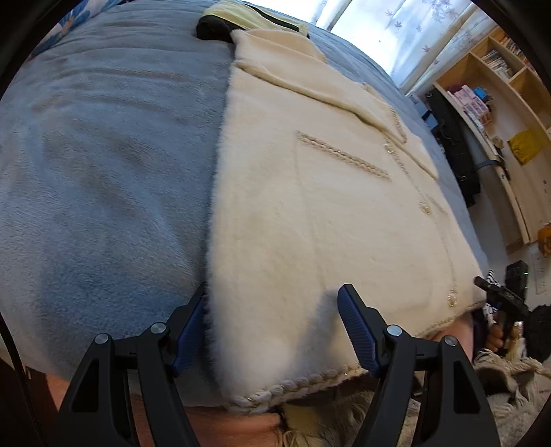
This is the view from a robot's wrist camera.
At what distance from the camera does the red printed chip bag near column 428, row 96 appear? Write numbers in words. Not visible
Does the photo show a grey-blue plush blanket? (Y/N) Y
